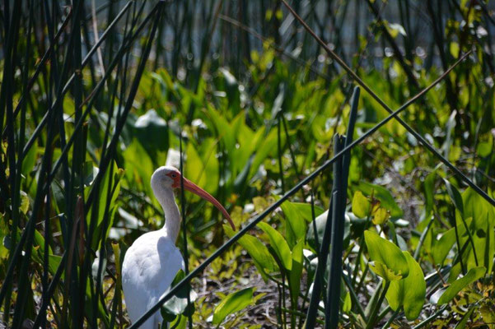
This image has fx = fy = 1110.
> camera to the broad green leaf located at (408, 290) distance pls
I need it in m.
2.05
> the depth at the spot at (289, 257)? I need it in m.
2.12
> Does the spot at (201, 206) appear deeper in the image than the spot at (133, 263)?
yes
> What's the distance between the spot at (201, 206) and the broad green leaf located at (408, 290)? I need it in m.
0.97
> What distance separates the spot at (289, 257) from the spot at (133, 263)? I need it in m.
0.38
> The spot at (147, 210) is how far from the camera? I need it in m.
2.97
